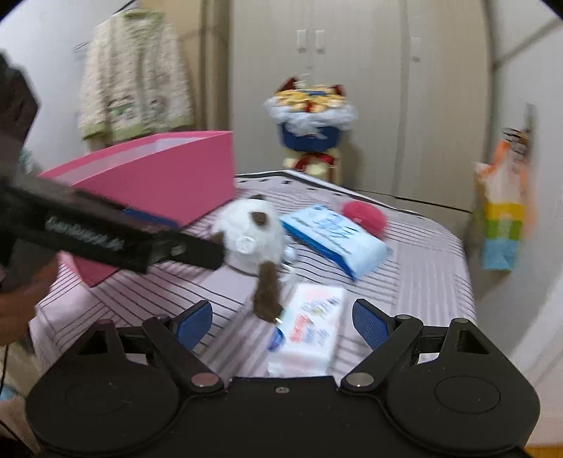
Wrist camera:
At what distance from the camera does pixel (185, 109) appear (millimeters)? 1070 mm.
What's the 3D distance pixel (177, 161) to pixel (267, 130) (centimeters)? 80.2 cm.
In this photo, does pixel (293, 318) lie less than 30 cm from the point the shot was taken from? Yep.
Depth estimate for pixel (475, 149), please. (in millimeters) 749 mm.
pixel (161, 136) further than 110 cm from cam Nope.
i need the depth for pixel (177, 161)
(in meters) 0.301 m.
